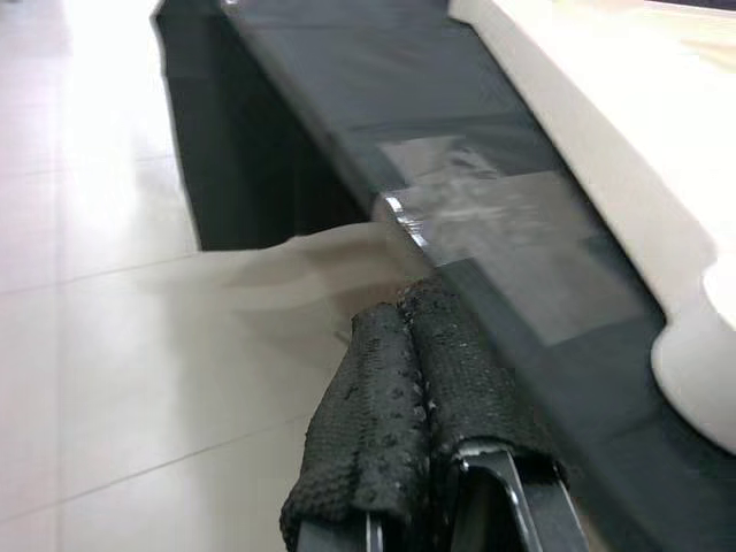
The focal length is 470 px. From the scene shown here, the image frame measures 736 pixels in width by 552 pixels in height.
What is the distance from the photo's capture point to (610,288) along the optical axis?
20.3 centimetres

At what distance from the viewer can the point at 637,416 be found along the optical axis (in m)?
0.156

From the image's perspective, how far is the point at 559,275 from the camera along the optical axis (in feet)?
0.677

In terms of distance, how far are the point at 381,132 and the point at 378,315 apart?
0.217 metres

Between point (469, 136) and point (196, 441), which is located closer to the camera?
point (469, 136)

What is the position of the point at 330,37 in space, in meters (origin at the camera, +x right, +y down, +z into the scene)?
(-0.034, -0.201, 0.388)

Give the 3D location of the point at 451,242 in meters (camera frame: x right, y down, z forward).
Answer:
(0.037, -0.017, 0.216)

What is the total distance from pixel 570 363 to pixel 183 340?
0.831m

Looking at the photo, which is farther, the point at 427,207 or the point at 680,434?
the point at 427,207

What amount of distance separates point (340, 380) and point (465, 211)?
17.9 centimetres

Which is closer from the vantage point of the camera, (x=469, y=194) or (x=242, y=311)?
(x=469, y=194)

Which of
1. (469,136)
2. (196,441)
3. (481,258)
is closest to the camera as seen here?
(481,258)

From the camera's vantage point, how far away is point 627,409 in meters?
0.157

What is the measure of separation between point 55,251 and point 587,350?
1.099 meters

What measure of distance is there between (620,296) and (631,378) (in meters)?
0.045

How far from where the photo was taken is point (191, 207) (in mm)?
790

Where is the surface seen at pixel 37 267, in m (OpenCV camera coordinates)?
(-0.679, -0.023, 0.948)

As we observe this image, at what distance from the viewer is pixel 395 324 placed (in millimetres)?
82

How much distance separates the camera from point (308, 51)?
1.191ft

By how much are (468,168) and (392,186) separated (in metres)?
0.051

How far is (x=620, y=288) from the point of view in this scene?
8.02 inches

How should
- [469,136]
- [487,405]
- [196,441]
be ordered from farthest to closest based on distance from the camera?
[196,441]
[469,136]
[487,405]

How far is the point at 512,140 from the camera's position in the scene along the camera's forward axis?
0.955 feet
